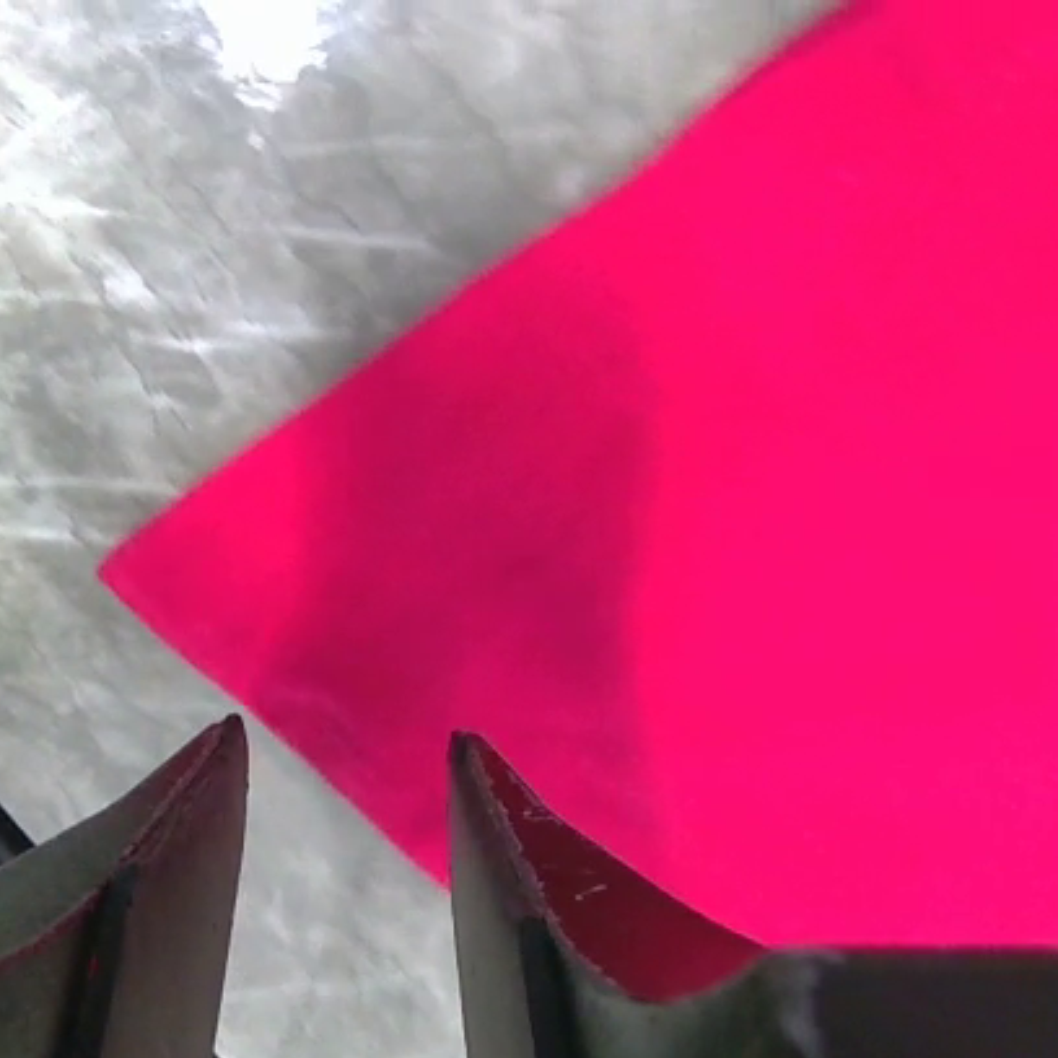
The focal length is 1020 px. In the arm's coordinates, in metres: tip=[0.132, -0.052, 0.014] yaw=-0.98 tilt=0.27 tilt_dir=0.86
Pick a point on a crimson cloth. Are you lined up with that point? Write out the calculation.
Crimson cloth: at (784, 504)
Going straight down, the gripper lands at: (354, 695)
Error right in the image ~ 0.057 m
Error up in the image ~ 0.038 m
Image right, in the arm's axes = (cos(yaw), sin(yaw)) = (cos(-0.98), sin(-0.98)) = (0.557, -0.830)
Image up, in the arm's axes = (-sin(yaw), cos(yaw)) = (0.830, 0.557)
Move = error right * image right + error up * image up = 0.057 * (0.557, -0.830) + 0.038 * (0.830, 0.557) = (0.063, -0.026) m
Goal = tip + move = (0.132, -0.052) + (0.063, -0.026) = (0.195, -0.078) m
Distance to move = sqrt(0.063**2 + (-0.026)**2) = 0.068 m
Lined up (within 0.02 m)? 0.068 >= 0.02, so no
